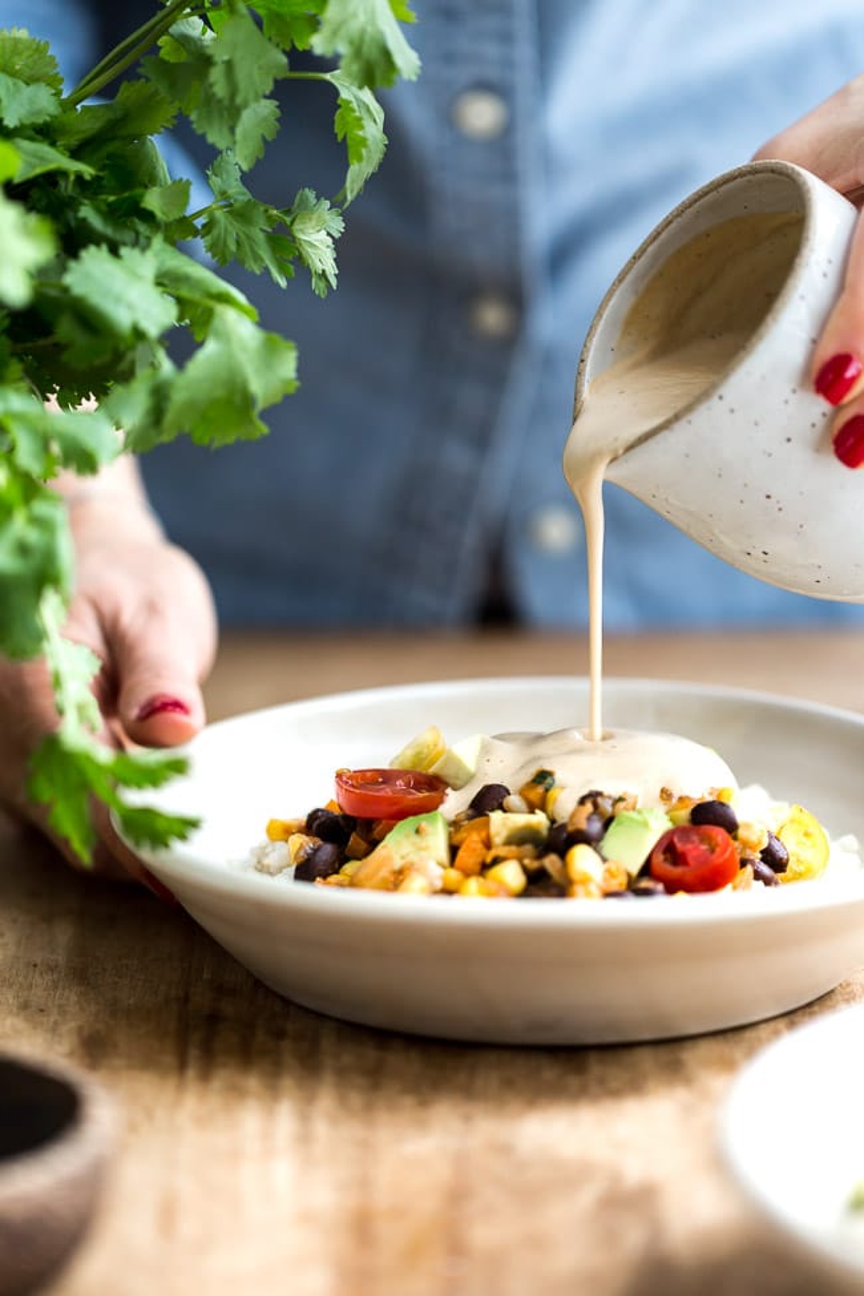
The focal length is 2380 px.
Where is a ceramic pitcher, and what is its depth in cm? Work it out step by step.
Pixel: (755, 404)
Edge pixels: (731, 173), (767, 580)
Size in the image = sqrt((767 - 731)^2 + (580 - 173)^2) = 409 px
Real size ≈ 9.1 cm
Distance from the camera = focal length * real size / size in the image = 2380 * 9.1 / 409 = 53.0 cm
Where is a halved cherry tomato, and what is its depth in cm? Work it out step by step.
Pixel: (388, 792)
Edge pixels: (336, 792), (445, 794)
Size in the image = sqrt((445 - 336)^2 + (794 - 792)^2) = 109 px
Real size ≈ 2.6 cm
Distance from the camera = focal length * real size / size in the image = 2380 * 2.6 / 109 = 56.8 cm
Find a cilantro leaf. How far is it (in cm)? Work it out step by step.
Pixel: (89, 758)
Edge pixels: (41, 598), (140, 843)
Size in the image = sqrt((140 - 41)^2 + (843 - 598)^2) = 264 px
Real size ≈ 5.2 cm
Distance from the camera = focal length * real size / size in the image = 2380 * 5.2 / 264 = 46.9 cm
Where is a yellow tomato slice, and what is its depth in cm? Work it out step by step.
Pixel: (803, 846)
Edge pixels: (800, 806), (804, 879)
Size in the image = sqrt((804 - 800)^2 + (879 - 806)^2) = 73 px
Real size ≈ 1.7 cm
Distance from the camera = focal length * real size / size in the image = 2380 * 1.7 / 73 = 55.4 cm
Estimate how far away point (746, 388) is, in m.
0.52
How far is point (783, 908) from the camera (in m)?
0.48
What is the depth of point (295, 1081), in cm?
49.9
